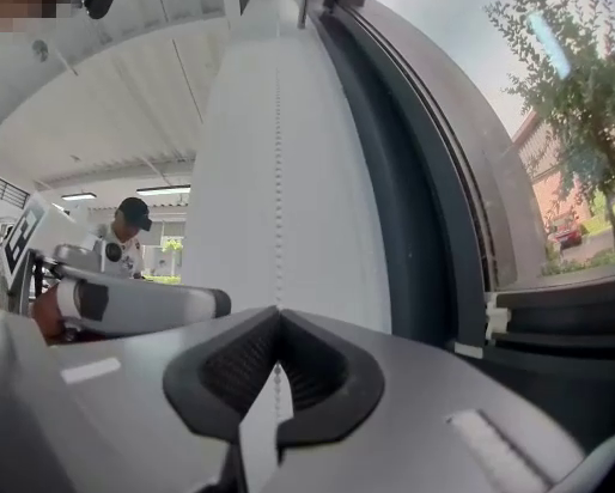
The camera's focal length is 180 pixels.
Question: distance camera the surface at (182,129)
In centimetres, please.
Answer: Roughly 164.8 cm

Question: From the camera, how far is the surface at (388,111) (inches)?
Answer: Roughly 8.1 in

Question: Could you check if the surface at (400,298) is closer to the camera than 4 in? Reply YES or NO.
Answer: NO

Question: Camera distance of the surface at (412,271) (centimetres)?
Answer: Roughly 17.8 cm

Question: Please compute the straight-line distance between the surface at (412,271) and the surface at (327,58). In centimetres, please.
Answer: Roughly 43.5 cm

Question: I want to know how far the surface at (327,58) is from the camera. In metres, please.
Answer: Roughly 0.267 m

